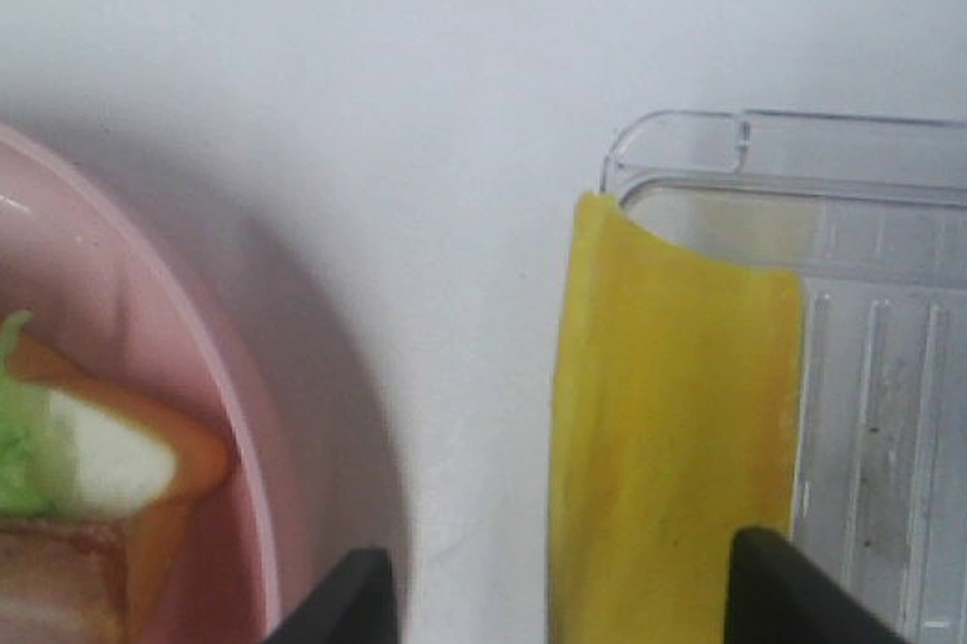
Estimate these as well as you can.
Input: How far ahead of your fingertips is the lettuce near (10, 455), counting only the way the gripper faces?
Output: About 5.7 cm
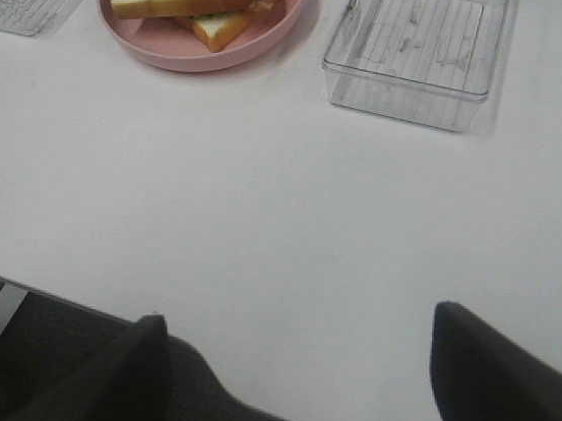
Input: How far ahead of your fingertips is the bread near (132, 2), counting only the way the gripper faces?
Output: About 39.3 cm
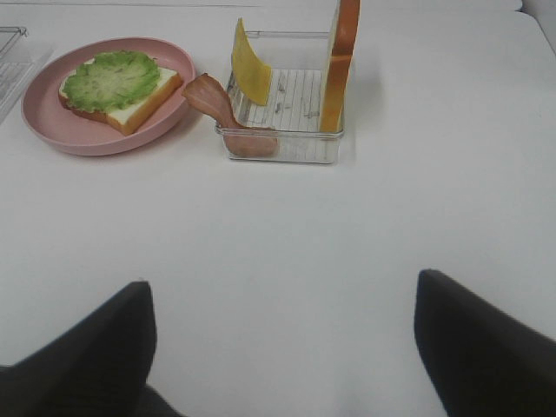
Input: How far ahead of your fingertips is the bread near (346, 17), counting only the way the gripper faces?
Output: About 32.9 cm
